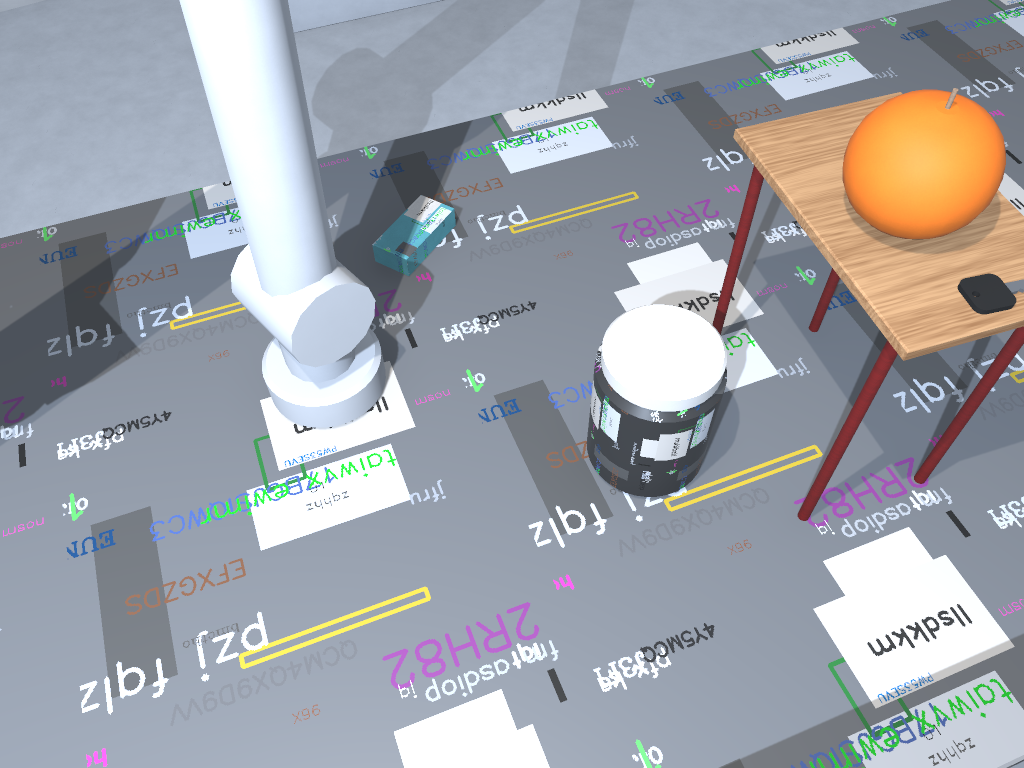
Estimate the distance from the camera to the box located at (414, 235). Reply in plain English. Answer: The depth is 746 mm.
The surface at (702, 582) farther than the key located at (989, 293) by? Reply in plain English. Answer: Approximately 131 mm.
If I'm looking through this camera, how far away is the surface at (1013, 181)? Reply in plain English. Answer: Looks like 810 mm.
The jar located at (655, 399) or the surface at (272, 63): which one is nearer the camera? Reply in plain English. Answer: The surface at (272, 63), by the look of it.
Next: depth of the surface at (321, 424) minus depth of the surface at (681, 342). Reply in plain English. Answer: Looks like 98 mm.
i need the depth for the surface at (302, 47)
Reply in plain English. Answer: I'd estimate 2469 mm.
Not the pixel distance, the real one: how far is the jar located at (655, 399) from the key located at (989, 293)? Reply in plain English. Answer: Somewhere around 184 mm.
